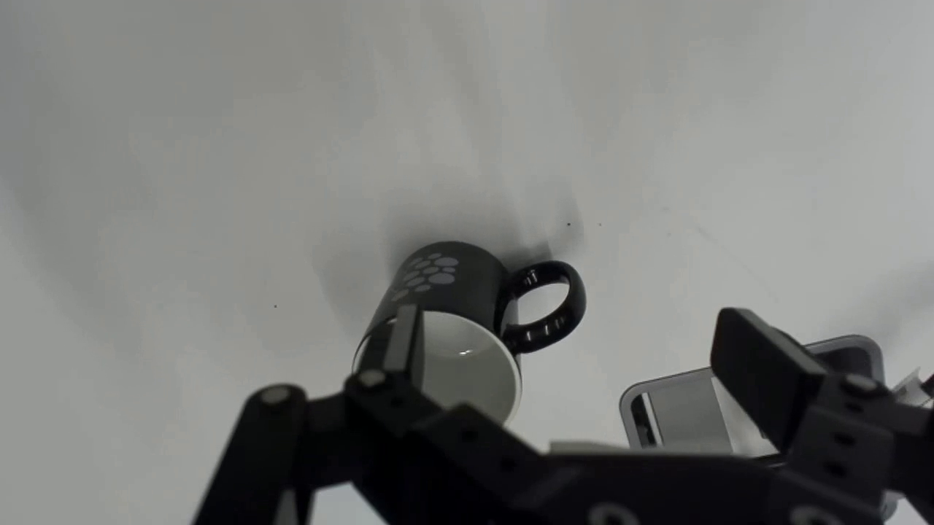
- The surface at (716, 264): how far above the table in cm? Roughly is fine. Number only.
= 0
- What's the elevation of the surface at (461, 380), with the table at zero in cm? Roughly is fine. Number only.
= 5
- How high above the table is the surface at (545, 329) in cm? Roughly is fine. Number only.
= 9
